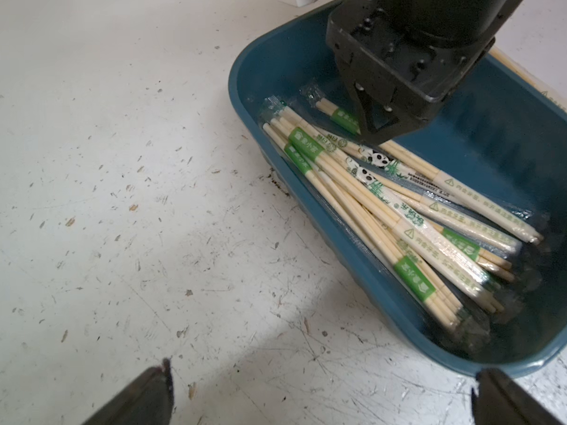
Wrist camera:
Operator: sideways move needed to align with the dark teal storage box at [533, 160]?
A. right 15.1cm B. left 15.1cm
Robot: A.
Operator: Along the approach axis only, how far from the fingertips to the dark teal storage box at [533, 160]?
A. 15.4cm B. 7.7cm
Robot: A.
